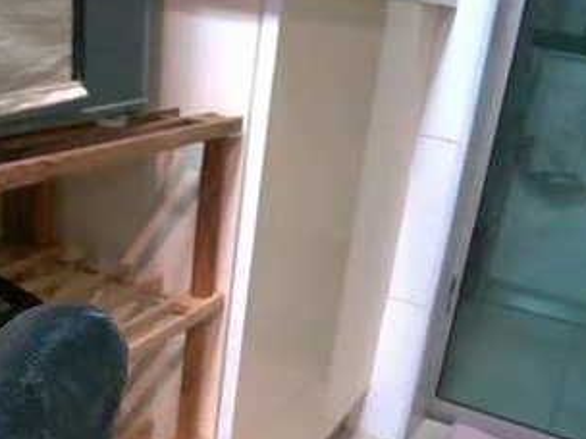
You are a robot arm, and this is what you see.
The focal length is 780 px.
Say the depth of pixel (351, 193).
99.5 centimeters.
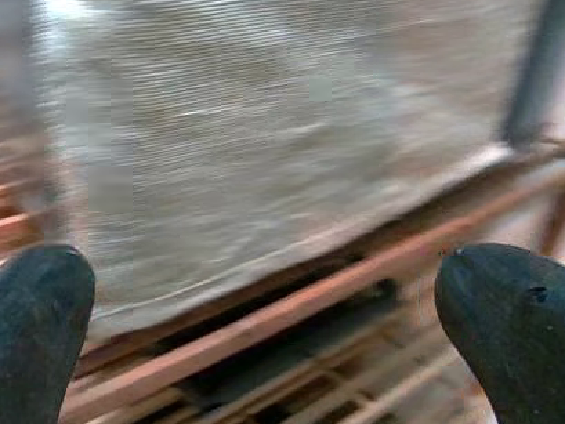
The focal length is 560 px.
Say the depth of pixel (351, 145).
29.0 centimeters.
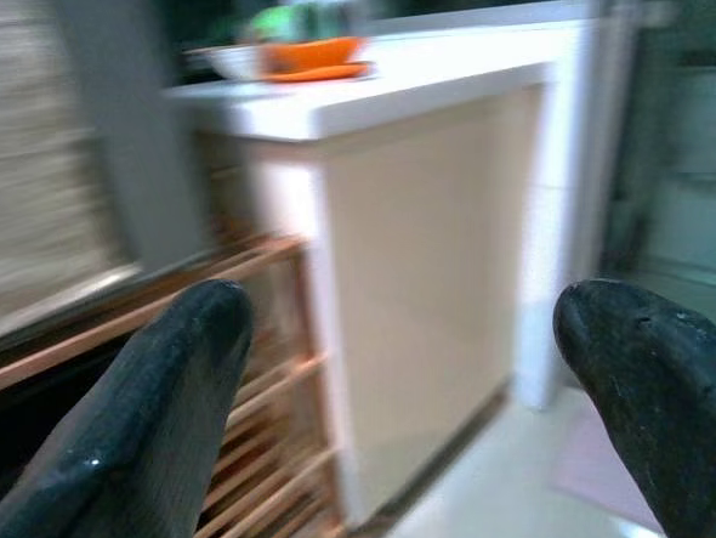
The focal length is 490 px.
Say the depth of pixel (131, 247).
48.0 centimeters.
